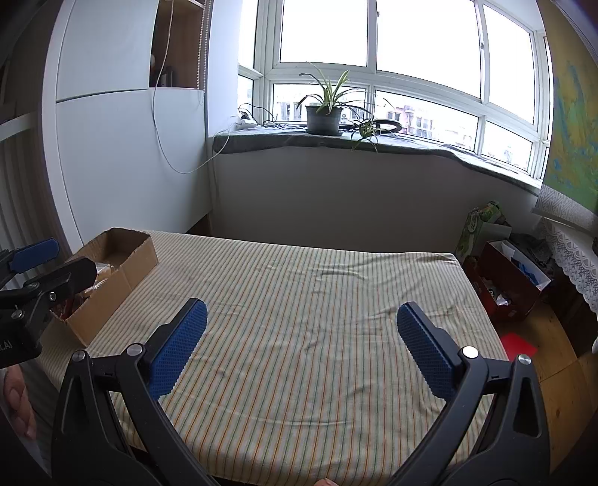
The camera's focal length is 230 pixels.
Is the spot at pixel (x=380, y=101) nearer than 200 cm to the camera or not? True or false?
true

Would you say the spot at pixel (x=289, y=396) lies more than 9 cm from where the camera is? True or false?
true

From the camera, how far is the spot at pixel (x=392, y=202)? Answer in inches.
31.6 in

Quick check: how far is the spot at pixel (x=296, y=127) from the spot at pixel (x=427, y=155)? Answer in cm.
61.5 cm

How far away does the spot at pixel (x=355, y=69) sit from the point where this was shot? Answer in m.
1.169 m

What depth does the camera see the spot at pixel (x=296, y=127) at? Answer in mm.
1019 mm

